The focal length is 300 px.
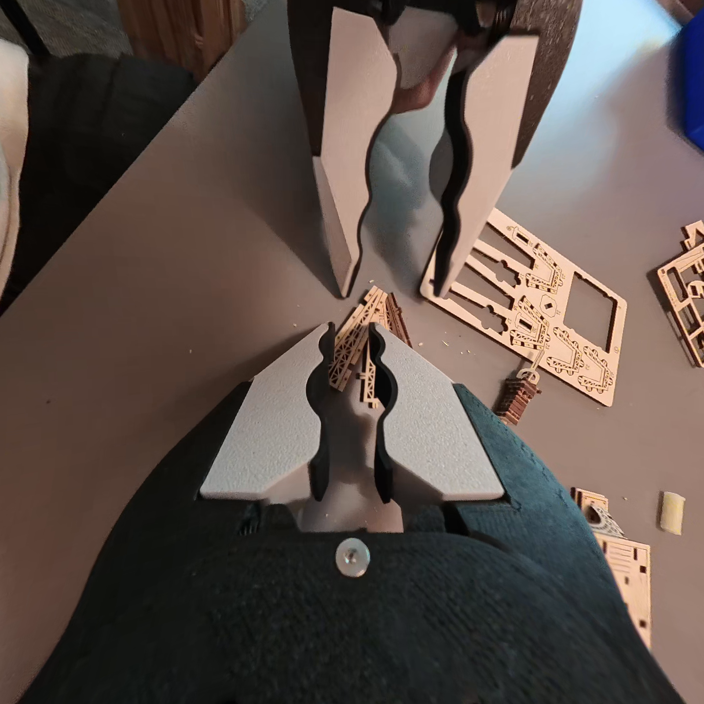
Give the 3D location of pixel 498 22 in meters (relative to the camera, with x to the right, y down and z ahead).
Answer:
(0.052, -0.117, 0.105)

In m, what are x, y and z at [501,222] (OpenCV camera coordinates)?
(0.104, -0.090, 0.205)

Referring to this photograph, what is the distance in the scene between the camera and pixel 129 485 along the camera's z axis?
11.9 centimetres

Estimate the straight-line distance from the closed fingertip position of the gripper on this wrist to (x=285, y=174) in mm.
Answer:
92

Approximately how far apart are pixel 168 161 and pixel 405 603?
192mm

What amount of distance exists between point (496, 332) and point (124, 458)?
20.7cm

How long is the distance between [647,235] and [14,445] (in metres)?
0.440

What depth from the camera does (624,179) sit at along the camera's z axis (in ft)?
0.873

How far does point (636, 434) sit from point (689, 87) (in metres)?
0.400

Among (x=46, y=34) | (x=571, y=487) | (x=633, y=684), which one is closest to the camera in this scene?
(x=633, y=684)

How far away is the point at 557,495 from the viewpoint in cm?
6.3

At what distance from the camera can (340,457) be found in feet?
0.482

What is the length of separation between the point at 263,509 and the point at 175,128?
184 mm

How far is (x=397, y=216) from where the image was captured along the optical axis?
7.18 inches

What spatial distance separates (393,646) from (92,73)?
294mm

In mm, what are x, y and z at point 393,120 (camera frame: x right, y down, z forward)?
(27, -152, 194)

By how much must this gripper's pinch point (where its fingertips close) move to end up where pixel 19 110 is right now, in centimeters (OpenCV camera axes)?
(-19.1, -12.4, 1.8)

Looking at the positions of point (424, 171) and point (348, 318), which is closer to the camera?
point (348, 318)

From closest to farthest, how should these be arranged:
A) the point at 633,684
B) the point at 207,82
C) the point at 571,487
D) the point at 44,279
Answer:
the point at 633,684, the point at 44,279, the point at 207,82, the point at 571,487

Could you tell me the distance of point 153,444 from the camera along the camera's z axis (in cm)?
12.3

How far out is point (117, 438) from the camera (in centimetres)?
12.0

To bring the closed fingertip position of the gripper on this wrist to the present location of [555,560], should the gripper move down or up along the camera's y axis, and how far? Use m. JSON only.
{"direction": "down", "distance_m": 0.052}

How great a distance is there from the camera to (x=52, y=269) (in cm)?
12.3

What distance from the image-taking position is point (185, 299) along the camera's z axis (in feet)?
0.449

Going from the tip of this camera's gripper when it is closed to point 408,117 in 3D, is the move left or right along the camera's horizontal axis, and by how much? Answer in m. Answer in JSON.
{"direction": "right", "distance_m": 0.038}

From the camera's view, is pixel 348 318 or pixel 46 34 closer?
pixel 348 318

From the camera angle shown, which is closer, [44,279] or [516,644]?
[516,644]
